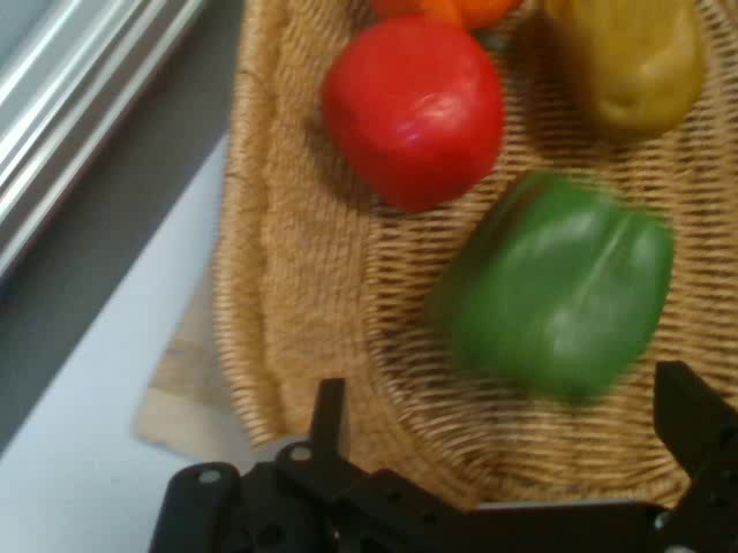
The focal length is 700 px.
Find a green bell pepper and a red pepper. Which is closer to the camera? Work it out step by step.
Green bell pepper: at (556, 283), depth ≈ 23.3 cm
Red pepper: at (414, 106), depth ≈ 26.3 cm
Depths: 23.3 < 26.3
Closer to the camera: green bell pepper
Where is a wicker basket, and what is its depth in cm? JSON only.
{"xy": [288, 266], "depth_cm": 28.7}
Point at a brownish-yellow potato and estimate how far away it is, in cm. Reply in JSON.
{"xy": [631, 63], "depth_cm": 27.8}
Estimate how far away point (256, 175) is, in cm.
27.0
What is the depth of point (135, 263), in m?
0.33
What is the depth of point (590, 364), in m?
0.23
